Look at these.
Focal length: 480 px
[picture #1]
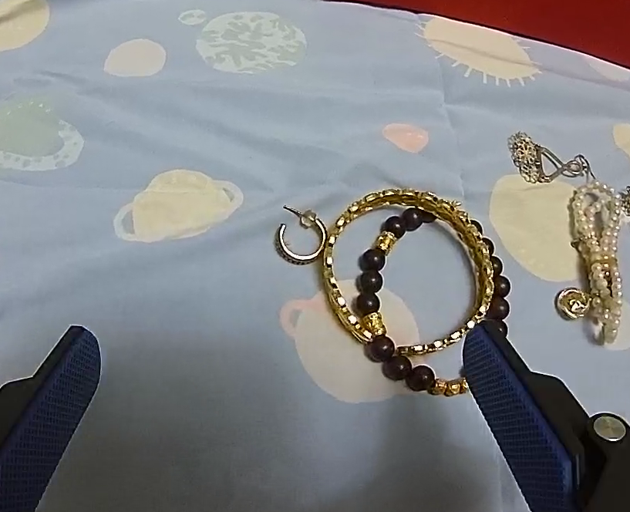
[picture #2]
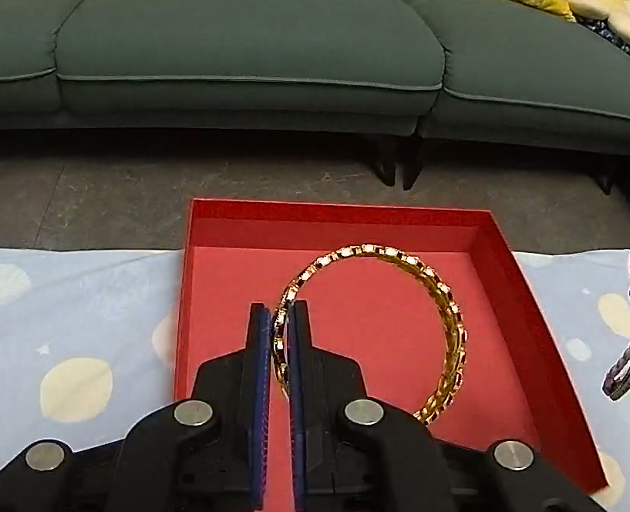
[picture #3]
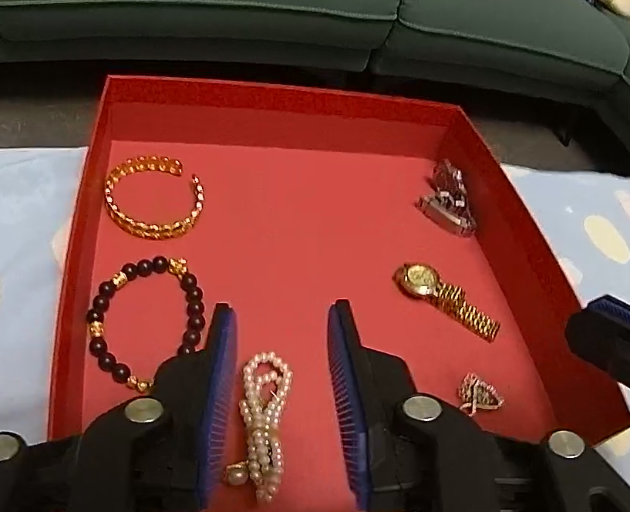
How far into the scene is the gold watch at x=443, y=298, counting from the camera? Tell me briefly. 0.26 meters.
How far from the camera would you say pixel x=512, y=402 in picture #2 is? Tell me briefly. Somewhere near 0.31 meters.
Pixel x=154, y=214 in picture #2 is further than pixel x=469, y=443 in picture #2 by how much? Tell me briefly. It's 0.63 meters farther away.
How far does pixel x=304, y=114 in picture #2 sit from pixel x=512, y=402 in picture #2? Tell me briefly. I get 0.66 meters.
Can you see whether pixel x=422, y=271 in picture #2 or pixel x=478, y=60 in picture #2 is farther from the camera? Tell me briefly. Pixel x=478, y=60 in picture #2 is further.
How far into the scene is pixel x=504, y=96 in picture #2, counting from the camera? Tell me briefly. 0.85 meters.
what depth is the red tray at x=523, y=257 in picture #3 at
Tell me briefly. Its depth is about 0.26 meters.
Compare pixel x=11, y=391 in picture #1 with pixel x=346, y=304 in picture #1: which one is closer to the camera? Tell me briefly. Going with pixel x=11, y=391 in picture #1.
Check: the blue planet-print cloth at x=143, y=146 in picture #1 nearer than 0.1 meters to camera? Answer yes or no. No.
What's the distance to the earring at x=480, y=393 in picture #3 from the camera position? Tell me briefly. Close to 0.23 meters.
